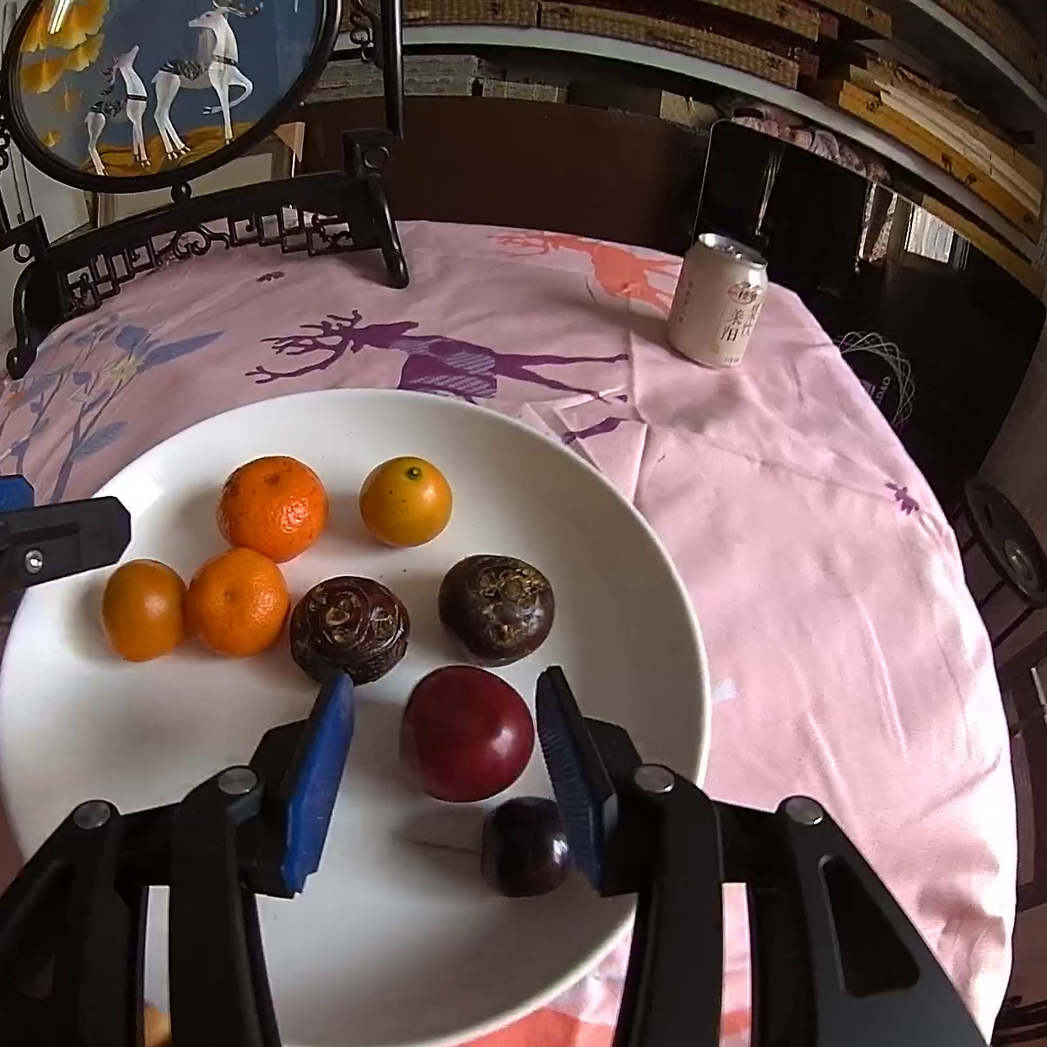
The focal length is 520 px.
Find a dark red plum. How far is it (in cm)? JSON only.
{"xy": [466, 732], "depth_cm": 12.7}
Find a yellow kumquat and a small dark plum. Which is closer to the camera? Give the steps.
Yellow kumquat: pixel (405, 501), depth ≈ 18.9 cm
Small dark plum: pixel (528, 846), depth ≈ 12.1 cm
Depths: 12.1 < 18.9
Closer to the camera: small dark plum
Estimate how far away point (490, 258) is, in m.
0.432
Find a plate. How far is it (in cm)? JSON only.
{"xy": [117, 759], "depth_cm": 15.0}
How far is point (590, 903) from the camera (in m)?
0.115
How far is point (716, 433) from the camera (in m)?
0.258
